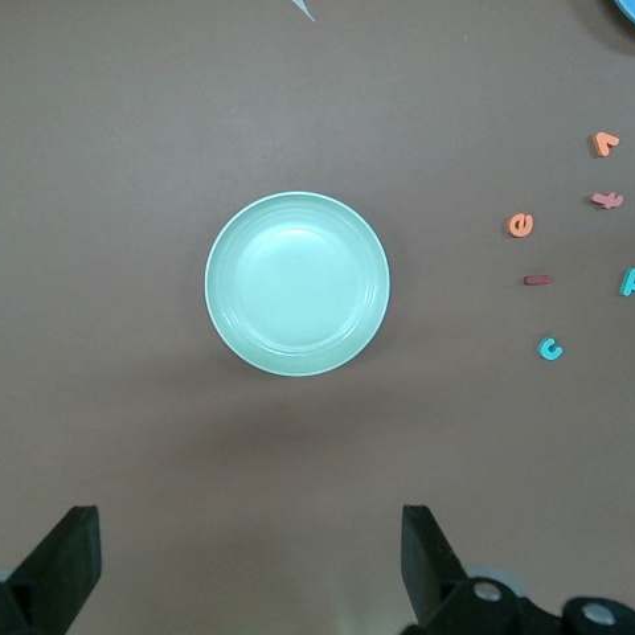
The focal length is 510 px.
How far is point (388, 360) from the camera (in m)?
0.59
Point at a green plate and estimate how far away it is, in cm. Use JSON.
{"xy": [296, 283], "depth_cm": 56.6}
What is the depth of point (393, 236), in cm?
56.5
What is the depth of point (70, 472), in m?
0.60
